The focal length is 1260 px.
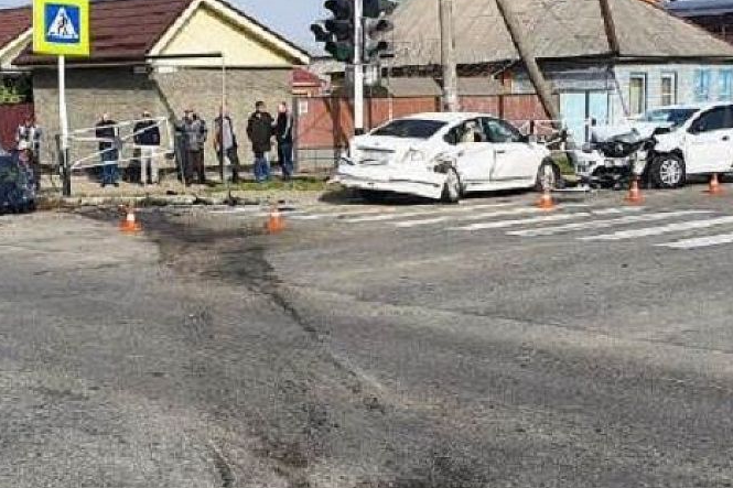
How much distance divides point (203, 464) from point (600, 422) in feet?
7.37

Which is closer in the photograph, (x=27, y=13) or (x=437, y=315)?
(x=437, y=315)

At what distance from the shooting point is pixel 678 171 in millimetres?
24476

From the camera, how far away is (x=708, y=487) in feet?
18.8

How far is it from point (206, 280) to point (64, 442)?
5.95 m

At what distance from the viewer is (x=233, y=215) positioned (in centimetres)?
1939

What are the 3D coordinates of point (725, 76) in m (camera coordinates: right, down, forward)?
(12.81, -5.98, 45.61)

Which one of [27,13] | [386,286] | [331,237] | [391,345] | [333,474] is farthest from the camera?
[27,13]

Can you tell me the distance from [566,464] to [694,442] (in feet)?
2.83

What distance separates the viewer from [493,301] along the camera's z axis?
36.2 ft

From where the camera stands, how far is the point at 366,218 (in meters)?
19.0

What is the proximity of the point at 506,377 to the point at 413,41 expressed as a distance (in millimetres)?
41689

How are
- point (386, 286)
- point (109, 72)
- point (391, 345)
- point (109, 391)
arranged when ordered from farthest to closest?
point (109, 72) → point (386, 286) → point (391, 345) → point (109, 391)

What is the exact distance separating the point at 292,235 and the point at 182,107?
1582 cm

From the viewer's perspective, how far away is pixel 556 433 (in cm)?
660

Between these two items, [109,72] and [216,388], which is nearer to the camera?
[216,388]

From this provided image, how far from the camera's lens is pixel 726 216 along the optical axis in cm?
1831

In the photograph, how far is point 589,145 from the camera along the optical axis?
81.3 feet

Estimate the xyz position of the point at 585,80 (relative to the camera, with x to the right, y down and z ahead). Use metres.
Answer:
(7.13, -5.31, 41.34)

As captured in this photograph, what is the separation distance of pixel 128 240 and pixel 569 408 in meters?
9.62

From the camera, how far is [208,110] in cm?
3205

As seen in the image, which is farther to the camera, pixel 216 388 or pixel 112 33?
pixel 112 33

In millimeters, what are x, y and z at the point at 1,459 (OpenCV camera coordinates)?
(-1748, 1036, 5930)
